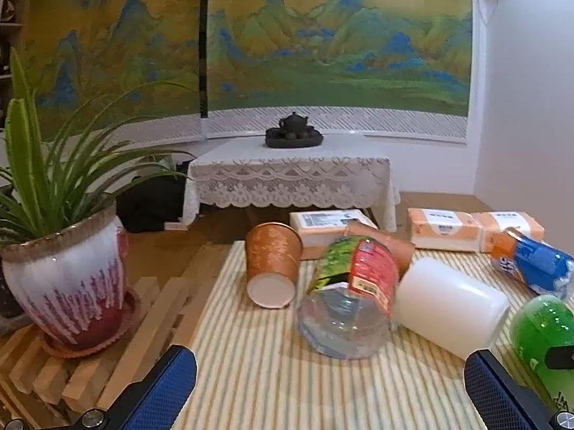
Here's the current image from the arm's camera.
A tool is carried from the white cup at (446,305) straight over to the orange paper cup at (274,245). Does it head right or left in the picture?
Answer: left
Asked to hand over the right-hand one of the two as seen in the picture, which would you give, the orange paper cup at (274,245) or the white cup at (446,305)?
Answer: the white cup
